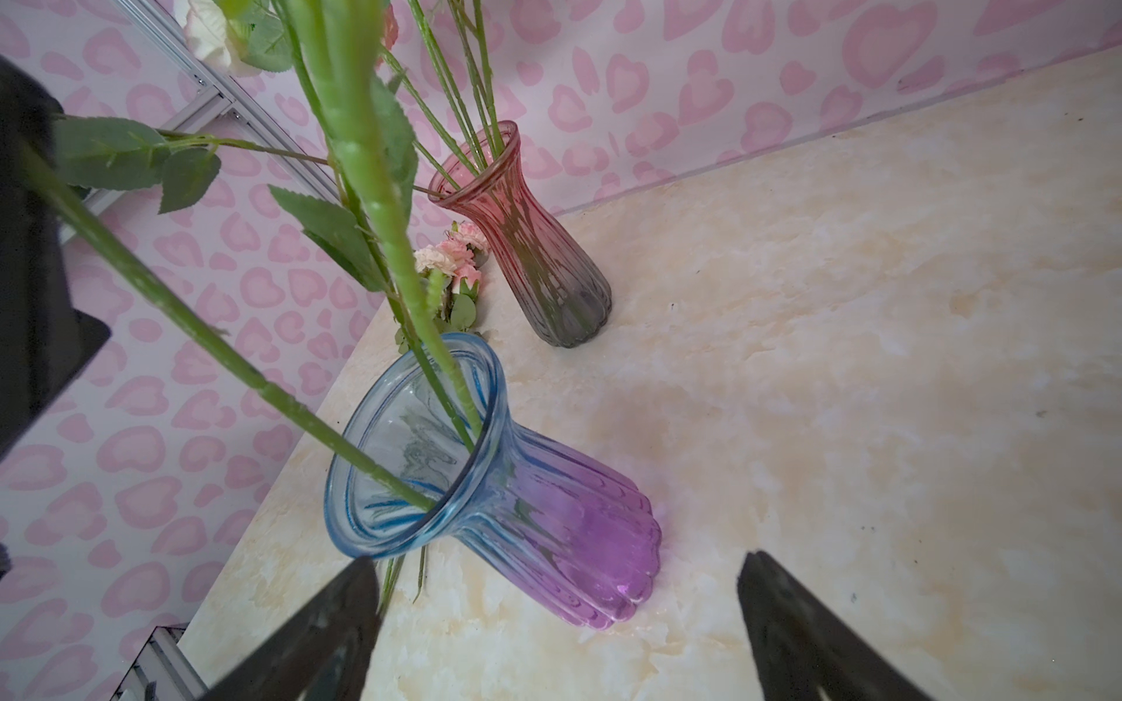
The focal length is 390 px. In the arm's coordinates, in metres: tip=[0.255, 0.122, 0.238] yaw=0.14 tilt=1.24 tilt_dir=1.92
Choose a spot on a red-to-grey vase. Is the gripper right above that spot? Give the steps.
Red-to-grey vase: pixel (533, 243)
Spot straight below the gripper: (739, 658)
Gap right in the image ≈ -0.078 m
Gap up in the image ≈ 0.305 m
Image right, in the arm's axes = (cos(yaw), sin(yaw)) = (cos(0.14), sin(0.14)) = (0.990, 0.140)
Image up, in the arm's axes = (-sin(yaw), cos(yaw)) = (-0.140, 0.990)
Move = gap right × image right + gap up × image up = -0.078 × (0.990, 0.140) + 0.305 × (-0.140, 0.990) = (-0.120, 0.291) m
Goal = tip + move = (0.255, 0.122) + (-0.120, 0.291) = (0.135, 0.413) m
Distance to move = √((-0.120)² + 0.291²) = 0.315 m
Lined up (within 0.02 m)? 0.315 ≥ 0.02, so no
